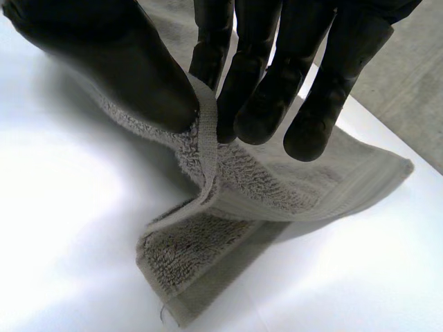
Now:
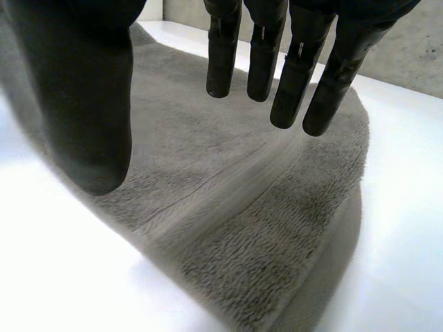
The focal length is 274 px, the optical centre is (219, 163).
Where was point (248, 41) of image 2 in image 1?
[317, 65]
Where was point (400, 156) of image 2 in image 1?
[412, 272]
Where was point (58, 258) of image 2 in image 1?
[13, 255]
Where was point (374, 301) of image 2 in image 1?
out of view
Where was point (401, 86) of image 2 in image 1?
out of view
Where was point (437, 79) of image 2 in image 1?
out of view
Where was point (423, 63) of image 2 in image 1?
out of view
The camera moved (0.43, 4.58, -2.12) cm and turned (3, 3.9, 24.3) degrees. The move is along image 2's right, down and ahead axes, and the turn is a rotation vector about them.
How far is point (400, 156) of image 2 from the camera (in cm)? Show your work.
In image 1: (412, 272)
Lens distortion: small
With the camera's turn undone = (412, 272) rotated by (-3, -3.9, -24.3) degrees = (417, 200)
Shift in y = 200 - 156 = 44 px
Pixels from centre = 200 - 163 = 37 px
Depth = (focal length * move down - pixels from centre * move ahead) / shift = (274 * 4.58 - 37 * (-2.12)) / 44 = (1254.92 - (-78.44)) / 44 = 1333.36 / 44 = 30.3 cm
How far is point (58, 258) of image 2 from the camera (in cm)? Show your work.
In image 1: (13, 255)
Lens distortion: small
With the camera's turn undone = (13, 255) rotated by (-3, -3.9, -24.3) degrees = (42, 364)
Shift in y = 364 - 258 = 106 px
Pixels from centre = 364 - 163 = 201 px
Depth = (focal length * move down - pixels from centre * move ahead) / shift = (274 * 4.58 - 201 * (-2.12)) / 106 = (1254.92 - (-426.12)) / 106 = 1681.04 / 106 = 15.9 cm
